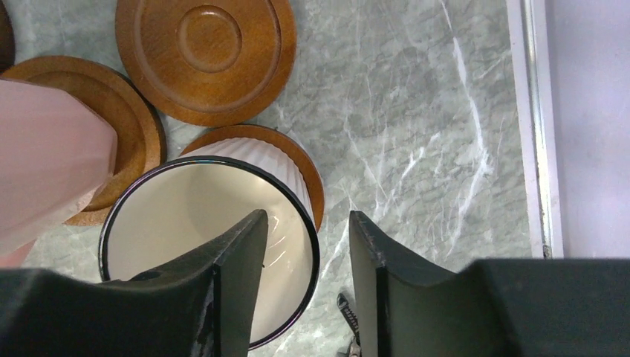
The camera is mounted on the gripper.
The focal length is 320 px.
Query: fingertips to the coaster at column 206, row 50 under 20 centimetres?
Result: Yes.
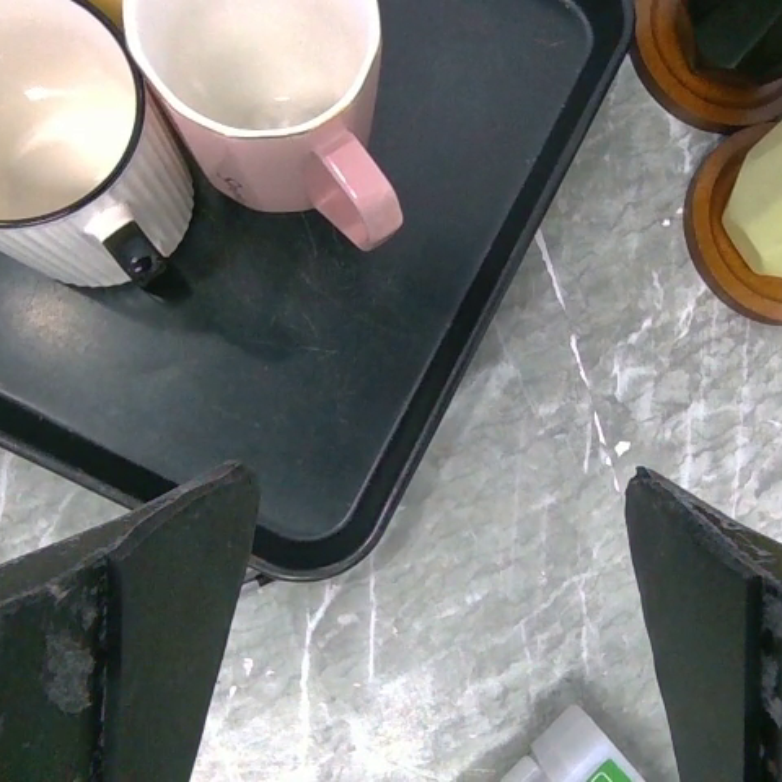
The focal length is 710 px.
Query: fingertips to the black tray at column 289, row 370 under 29 centimetres?
Result: Yes.
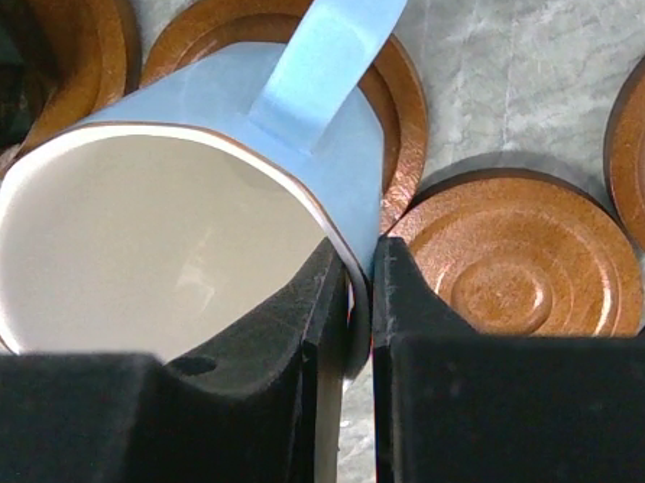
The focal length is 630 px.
Query: fingertips to the light blue cup under 2 centimetres?
Result: No.
